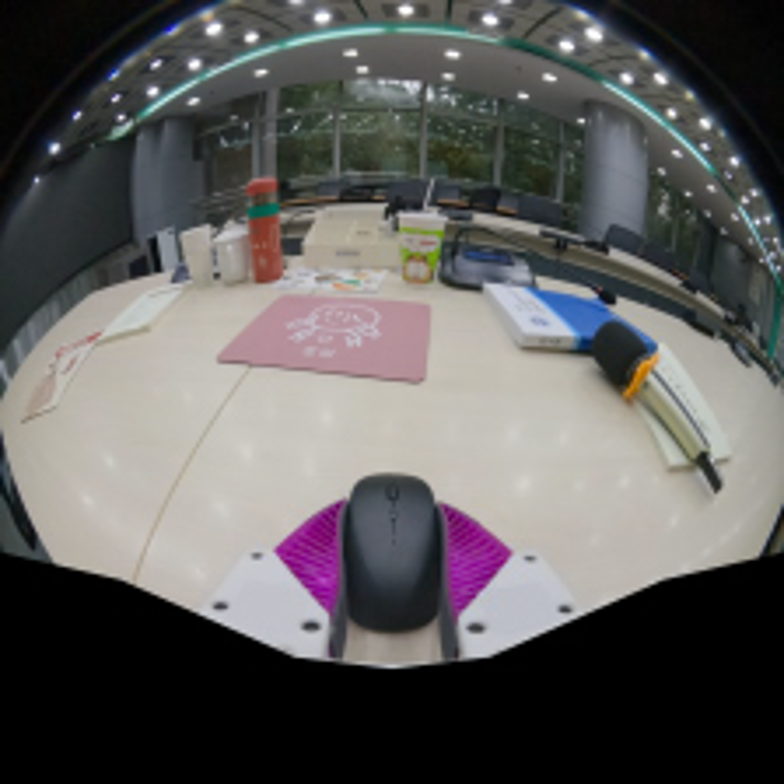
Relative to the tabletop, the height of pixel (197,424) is 0.0 centimetres.
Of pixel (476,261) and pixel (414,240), pixel (476,261) is lower.
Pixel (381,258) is 2.5 centimetres above the tabletop.
